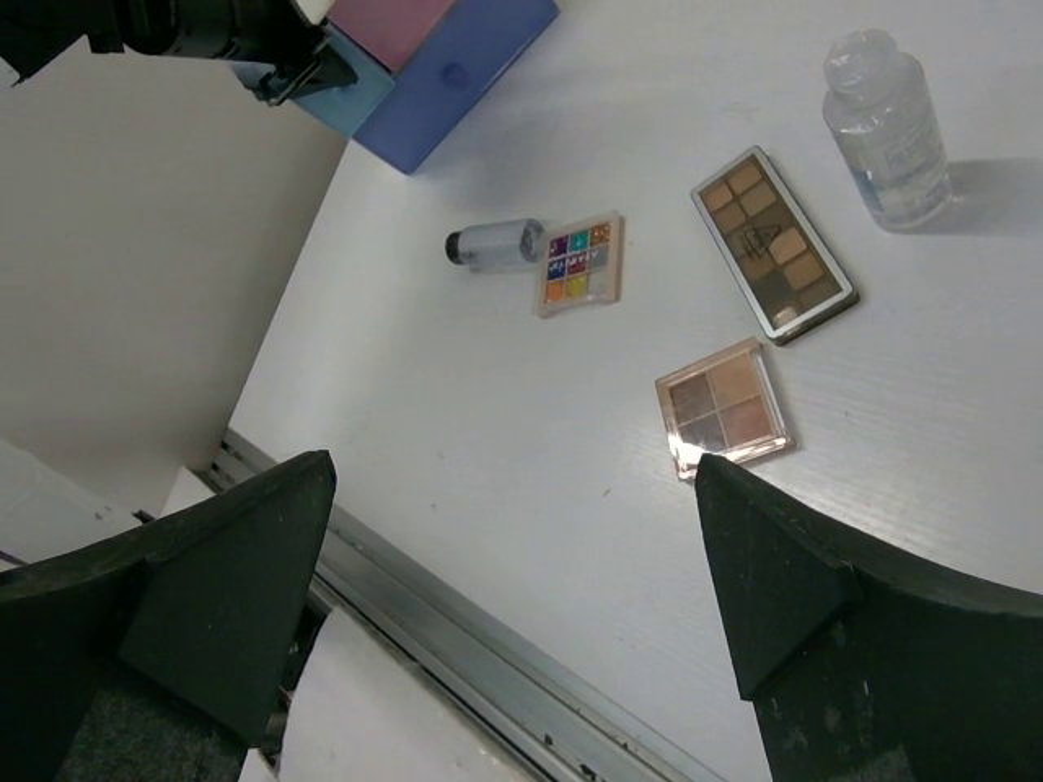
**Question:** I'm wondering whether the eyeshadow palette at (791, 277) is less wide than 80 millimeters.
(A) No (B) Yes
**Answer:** (B)

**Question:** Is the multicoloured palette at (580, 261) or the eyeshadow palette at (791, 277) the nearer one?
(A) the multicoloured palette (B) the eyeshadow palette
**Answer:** (B)

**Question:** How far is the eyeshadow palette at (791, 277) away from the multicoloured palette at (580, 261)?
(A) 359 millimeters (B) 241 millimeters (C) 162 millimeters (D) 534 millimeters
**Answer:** (C)

